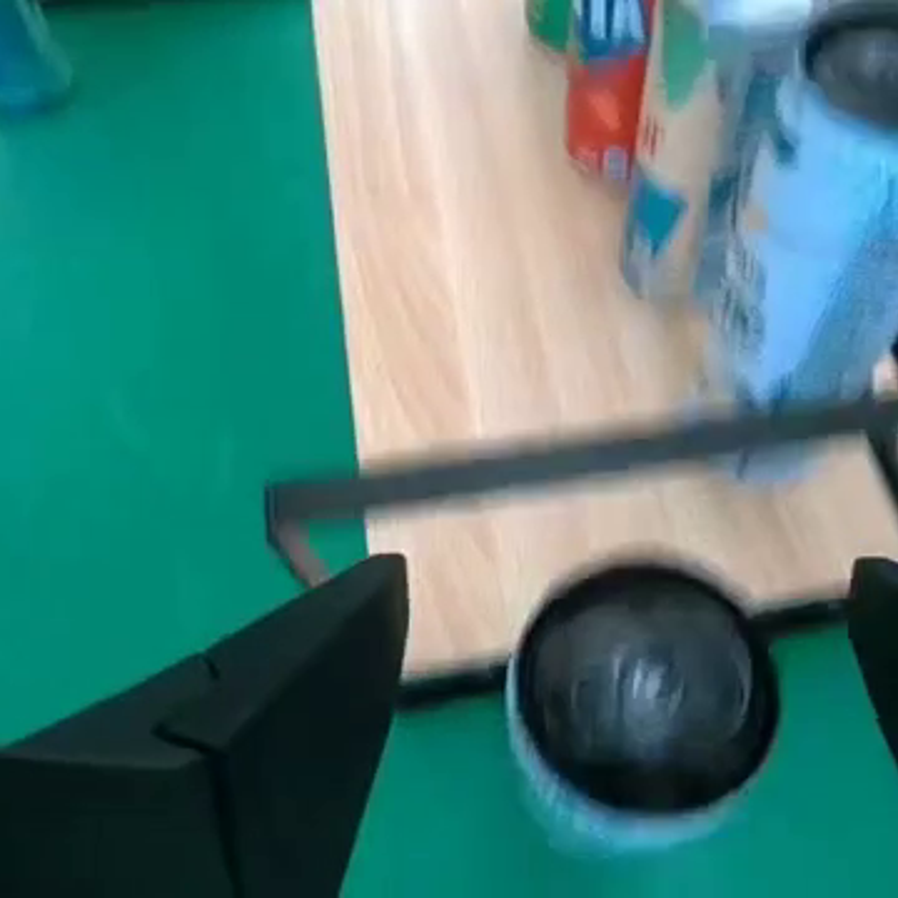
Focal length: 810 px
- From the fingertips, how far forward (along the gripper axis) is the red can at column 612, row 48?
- 0.254 meters
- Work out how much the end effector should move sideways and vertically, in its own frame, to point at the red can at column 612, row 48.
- 0.010 meters right, 0.094 meters up
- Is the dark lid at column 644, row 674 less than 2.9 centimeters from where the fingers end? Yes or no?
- No
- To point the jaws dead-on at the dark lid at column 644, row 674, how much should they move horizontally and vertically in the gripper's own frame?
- 0.007 meters right, 0.041 meters down
